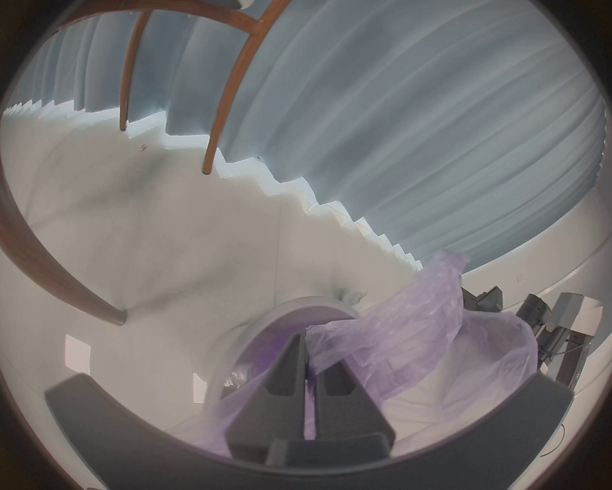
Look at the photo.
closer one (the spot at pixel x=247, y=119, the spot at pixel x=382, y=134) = The spot at pixel x=247, y=119
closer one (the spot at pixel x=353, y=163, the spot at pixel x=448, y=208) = The spot at pixel x=353, y=163
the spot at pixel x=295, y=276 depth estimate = 18.2 inches
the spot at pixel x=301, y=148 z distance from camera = 17.0 inches
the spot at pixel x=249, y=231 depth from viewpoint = 16.9 inches
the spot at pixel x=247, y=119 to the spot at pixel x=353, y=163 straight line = 13.4 inches
